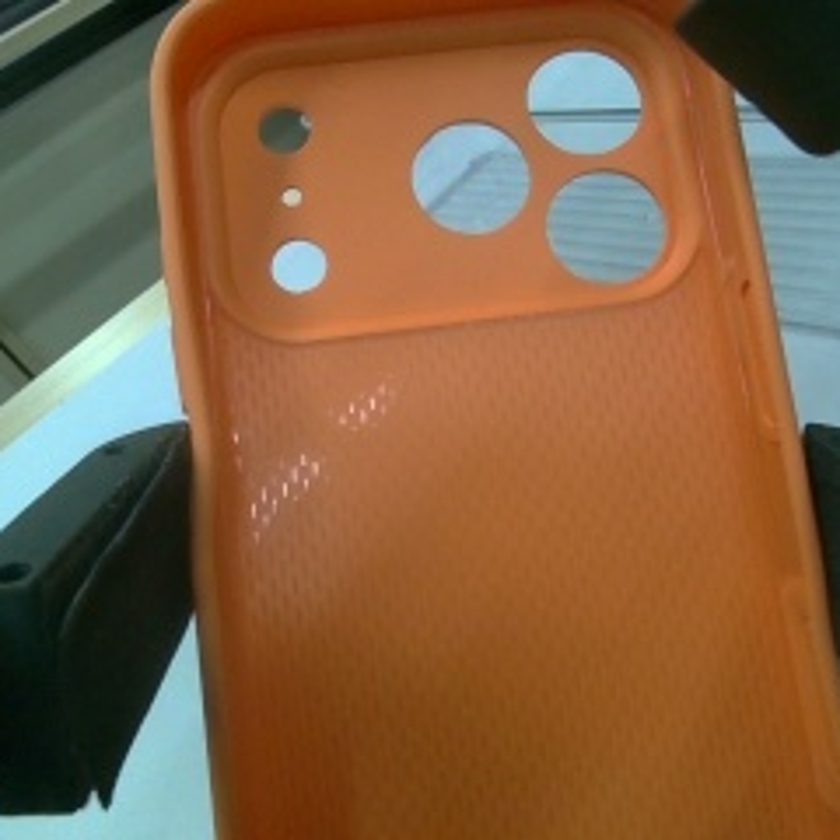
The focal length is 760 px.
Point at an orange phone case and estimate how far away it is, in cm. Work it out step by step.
Location: (516, 638)
Endpoints: (196, 449), (785, 395)
Apparent size = √((785 − 196)² + (449 − 395)²) = 591 px
Actual size ≈ 6.8 cm
Distance = focal length × actual size ÷ apparent size = 760 × 6.8 ÷ 591 = 8.7 cm
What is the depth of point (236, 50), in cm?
9.5
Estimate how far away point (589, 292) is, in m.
0.10
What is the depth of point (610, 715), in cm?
8.7
